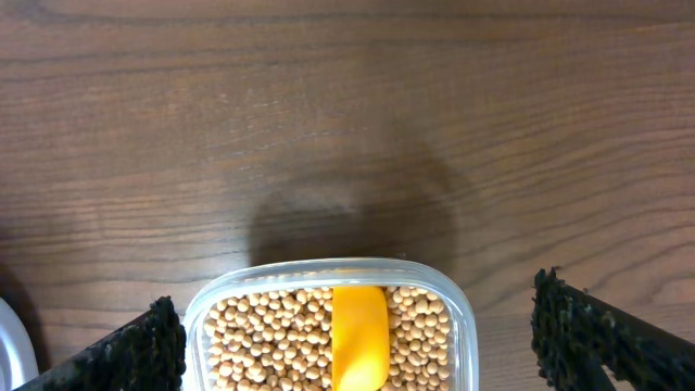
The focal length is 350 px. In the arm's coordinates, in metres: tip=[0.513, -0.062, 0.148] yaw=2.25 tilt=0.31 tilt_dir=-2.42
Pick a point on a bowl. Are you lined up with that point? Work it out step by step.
Bowl: at (339, 272)
Going straight down, the gripper lands at: (347, 218)
Offset right in the image ≈ -0.004 m
Offset up in the image ≈ -0.016 m
Image right, in the arm's axes = (cos(yaw), sin(yaw)) = (cos(2.25), sin(2.25)) = (-0.628, 0.778)
Image up, in the arm's axes = (-sin(yaw), cos(yaw)) = (-0.778, -0.628)
Move = offset right · image right + offset up · image up = -0.004 · (-0.628, 0.778) + (-0.016) · (-0.778, -0.628) = (0.015, 0.007) m
Target = tip + move = (0.513, -0.062) + (0.015, 0.007) = (0.528, -0.055) m
Distance to move = √(0.015² + 0.007²) = 0.017 m
Lined up (within 0.02 m)? 0.017 < 0.02, so yes
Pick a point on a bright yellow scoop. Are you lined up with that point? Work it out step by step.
Bright yellow scoop: at (361, 315)
Going straight down, the gripper lands at: (347, 218)
Offset right in the image ≈ 0.008 m
Offset up in the image ≈ -0.040 m
Image right, in the arm's axes = (cos(yaw), sin(yaw)) = (cos(2.25), sin(2.25)) = (-0.628, 0.778)
Image up, in the arm's axes = (-sin(yaw), cos(yaw)) = (-0.778, -0.628)
Move = offset right · image right + offset up · image up = 0.008 · (-0.628, 0.778) + (-0.040) · (-0.778, -0.628) = (0.026, 0.031) m
Target = tip + move = (0.513, -0.062) + (0.026, 0.031) = (0.539, -0.031) m
Distance to move = √(0.026² + 0.031²) = 0.040 m
Lined up (within 0.02 m)? 0.040 ≥ 0.02, so no
